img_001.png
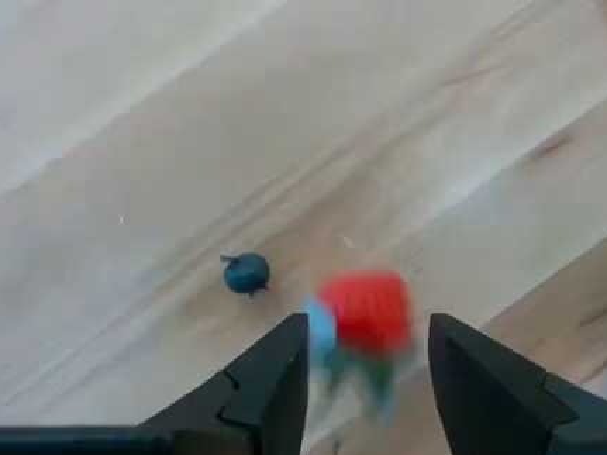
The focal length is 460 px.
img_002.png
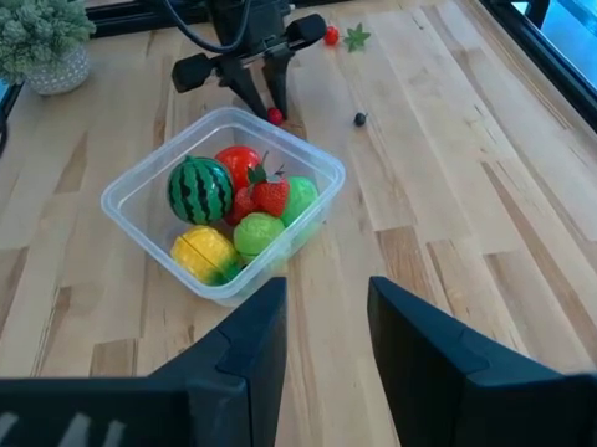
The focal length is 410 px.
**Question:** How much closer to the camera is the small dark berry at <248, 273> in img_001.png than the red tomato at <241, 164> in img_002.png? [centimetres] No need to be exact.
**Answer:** 25 centimeters.

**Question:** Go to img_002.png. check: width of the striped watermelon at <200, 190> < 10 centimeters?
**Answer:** Yes.

